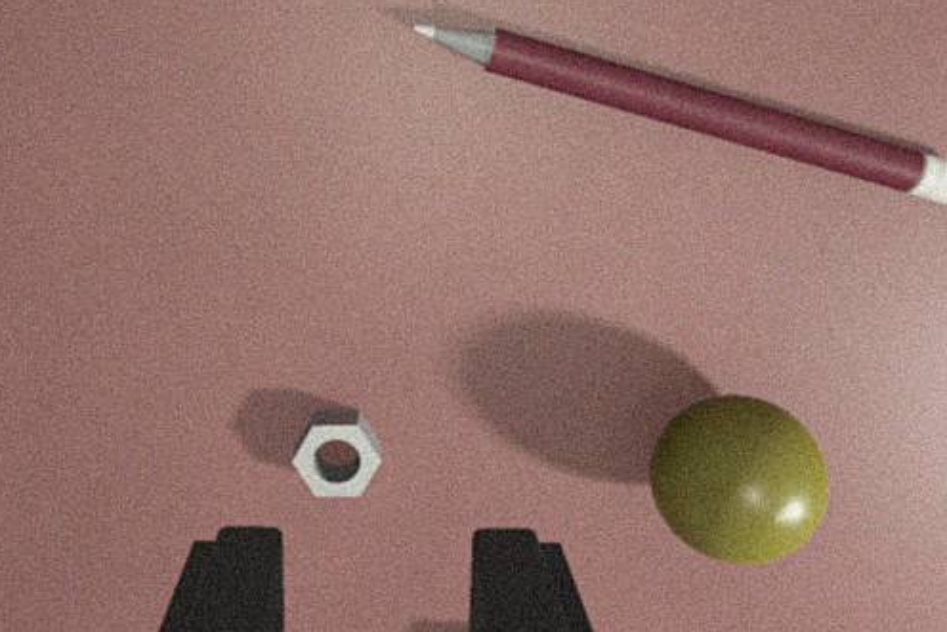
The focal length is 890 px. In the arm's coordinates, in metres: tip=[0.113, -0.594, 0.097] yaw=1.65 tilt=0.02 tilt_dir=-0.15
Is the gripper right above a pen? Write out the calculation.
Pen: pixel (709, 113)
Spot straight below the gripper: (380, 352)
Error right in the picture ≈ 0.073 m
Error up in the picture ≈ 0.061 m
Picture right, in the arm's axes = (cos(yaw), sin(yaw)) = (cos(1.65), sin(1.65)) = (-0.079, 0.997)
Picture up, in the arm's axes = (-sin(yaw), cos(yaw)) = (-0.997, -0.079)
Move = error right * picture right + error up * picture up = 0.073 * (-0.079, 0.997) + 0.061 * (-0.997, -0.079) = (-0.067, 0.068) m
Target = tip + move = (0.113, -0.594) + (-0.067, 0.068) = (0.046, -0.526) m
Distance to move = sqrt((-0.067)^2 + 0.068^2) = 0.095 m
Lined up (within 0.02 m)? 0.095 >= 0.02, so no
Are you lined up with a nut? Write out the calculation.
Nut: pixel (333, 474)
Spot straight below the gripper: (380, 352)
Error right in the picture ≈ -0.013 m
Error up in the picture ≈ -0.031 m
Picture right, in the arm's axes = (cos(yaw), sin(yaw)) = (cos(1.65), sin(1.65)) = (-0.079, 0.997)
Picture up, in the arm's axes = (-sin(yaw), cos(yaw)) = (-0.997, -0.079)
Move = error right * picture right + error up * picture up = -0.013 * (-0.079, 0.997) + (-0.031) * (-0.997, -0.079) = (0.032, -0.011) m
Target = tip + move = (0.113, -0.594) + (0.032, -0.011) = (0.145, -0.605) m
Distance to move = sqrt(0.032^2 + (-0.011)^2) = 0.034 m
Lined up (within 0.02 m)? 0.034 >= 0.02, so no
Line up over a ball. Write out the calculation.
Ball: pixel (739, 480)
Spot straight below the gripper: (380, 352)
Error right in the picture ≈ 0.079 m
Error up in the picture ≈ -0.015 m
Picture right, in the arm's axes = (cos(yaw), sin(yaw)) = (cos(1.65), sin(1.65)) = (-0.079, 0.997)
Picture up, in the arm's axes = (-sin(yaw), cos(yaw)) = (-0.997, -0.079)
Move = error right * picture right + error up * picture up = 0.079 * (-0.079, 0.997) + (-0.015) * (-0.997, -0.079) = (0.009, 0.080) m
Target = tip + move = (0.113, -0.594) + (0.009, 0.080) = (0.122, -0.514) m
Distance to move = sqrt(0.009^2 + 0.080^2) = 0.081 m
Already lined up (within 0.02 m)? 0.081 >= 0.02, so no
